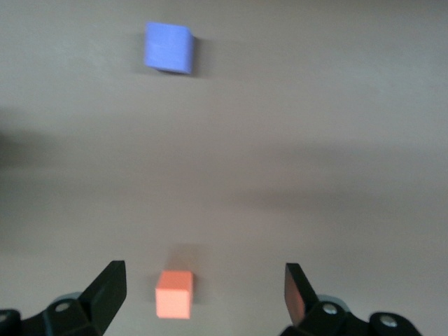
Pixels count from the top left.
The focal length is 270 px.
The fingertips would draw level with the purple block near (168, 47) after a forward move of twenty-six centimetres.
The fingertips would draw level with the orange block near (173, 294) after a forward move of thirty-two centimetres.
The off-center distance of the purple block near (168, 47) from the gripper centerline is seven centimetres left.
